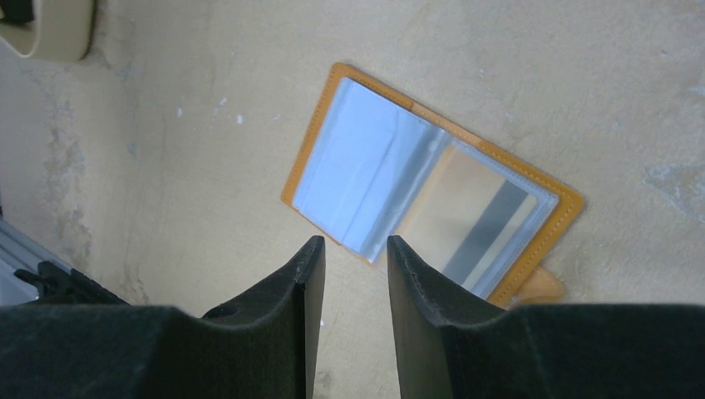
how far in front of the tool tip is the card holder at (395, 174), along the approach 69mm.
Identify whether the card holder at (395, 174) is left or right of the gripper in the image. Right.
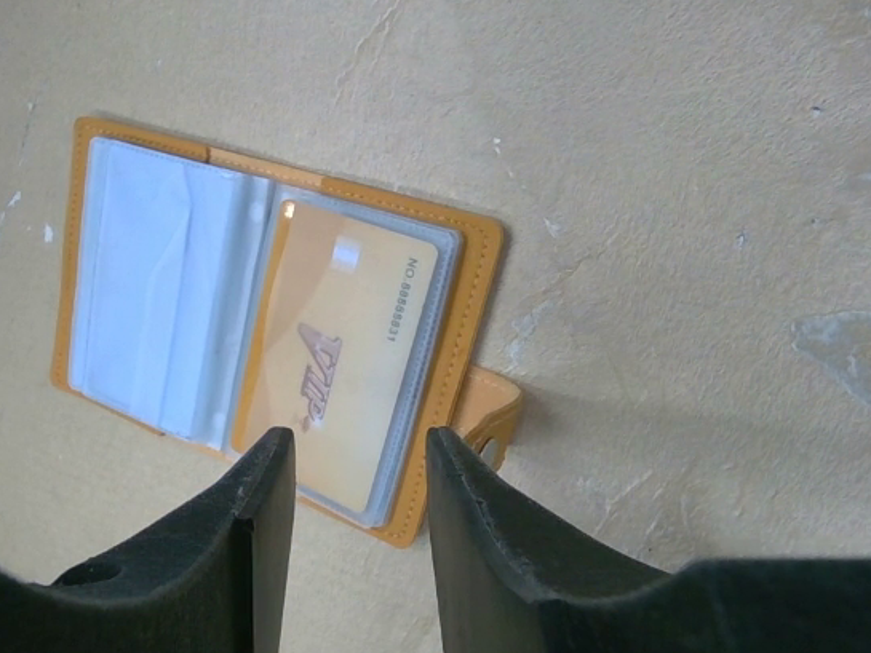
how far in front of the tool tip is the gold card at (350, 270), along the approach 73mm.
